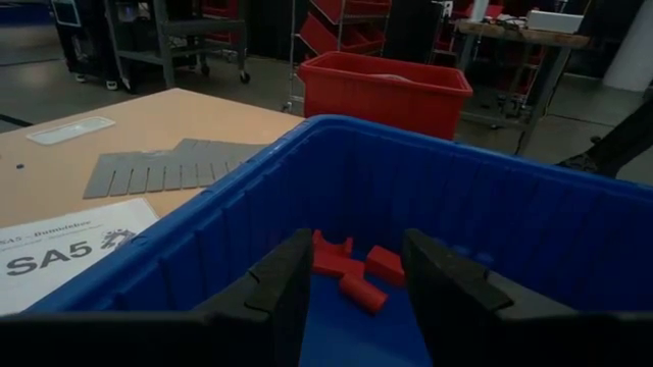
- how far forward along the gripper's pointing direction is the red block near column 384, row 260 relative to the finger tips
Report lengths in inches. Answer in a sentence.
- It's 11.9 inches.
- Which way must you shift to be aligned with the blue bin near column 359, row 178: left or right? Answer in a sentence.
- I'd say right.
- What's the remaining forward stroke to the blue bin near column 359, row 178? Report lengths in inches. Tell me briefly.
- 12.9 inches.
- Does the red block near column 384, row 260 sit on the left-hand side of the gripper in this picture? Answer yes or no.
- no
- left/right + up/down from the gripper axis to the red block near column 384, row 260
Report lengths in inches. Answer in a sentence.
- You'd move 2.6 inches to the right and 7.9 inches down.
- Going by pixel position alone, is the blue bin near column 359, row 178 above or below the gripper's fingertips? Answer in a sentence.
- In the camera image, the blue bin near column 359, row 178 is above the gripper's fingertips.
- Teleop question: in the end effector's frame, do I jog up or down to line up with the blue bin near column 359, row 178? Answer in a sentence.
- For pointing at the blue bin near column 359, row 178, the required vertical shift in the end effector's frame is down.
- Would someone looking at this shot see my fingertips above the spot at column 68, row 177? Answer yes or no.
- No.
